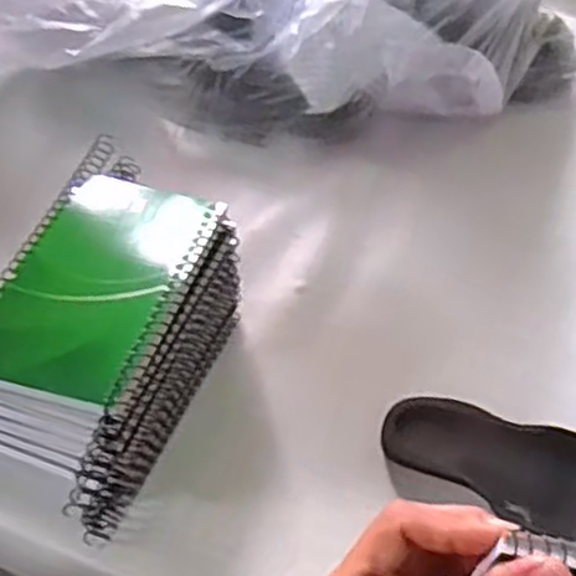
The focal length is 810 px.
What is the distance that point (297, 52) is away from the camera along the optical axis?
1.827ft

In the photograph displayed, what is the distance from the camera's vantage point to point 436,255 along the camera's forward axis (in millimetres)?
534

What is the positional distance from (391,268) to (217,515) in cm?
19.0

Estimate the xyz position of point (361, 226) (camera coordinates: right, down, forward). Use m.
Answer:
(0.051, -0.043, 0.553)

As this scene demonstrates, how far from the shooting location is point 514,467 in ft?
1.385

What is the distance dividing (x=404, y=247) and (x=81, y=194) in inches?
8.38

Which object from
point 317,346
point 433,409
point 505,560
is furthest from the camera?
point 317,346

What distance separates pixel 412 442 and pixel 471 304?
0.371ft

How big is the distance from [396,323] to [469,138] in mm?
186

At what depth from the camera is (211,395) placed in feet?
1.547

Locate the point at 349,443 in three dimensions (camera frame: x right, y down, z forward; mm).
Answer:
(34, 83, 450)

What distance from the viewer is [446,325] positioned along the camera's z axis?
0.499 metres

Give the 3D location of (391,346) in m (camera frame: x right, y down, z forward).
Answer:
(0.063, 0.035, 0.491)

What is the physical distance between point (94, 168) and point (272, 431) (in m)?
0.181

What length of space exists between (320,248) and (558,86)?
257mm

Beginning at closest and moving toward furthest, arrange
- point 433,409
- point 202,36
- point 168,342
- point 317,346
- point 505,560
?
point 505,560, point 168,342, point 433,409, point 317,346, point 202,36

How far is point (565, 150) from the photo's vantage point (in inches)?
23.11

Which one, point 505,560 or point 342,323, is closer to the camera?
point 505,560

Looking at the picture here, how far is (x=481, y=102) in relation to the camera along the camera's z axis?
0.603m

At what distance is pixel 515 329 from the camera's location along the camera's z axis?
493mm

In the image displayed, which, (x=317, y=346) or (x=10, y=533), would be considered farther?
(x=317, y=346)

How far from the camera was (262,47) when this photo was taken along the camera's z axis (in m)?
0.570

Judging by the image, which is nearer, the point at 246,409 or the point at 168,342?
the point at 168,342
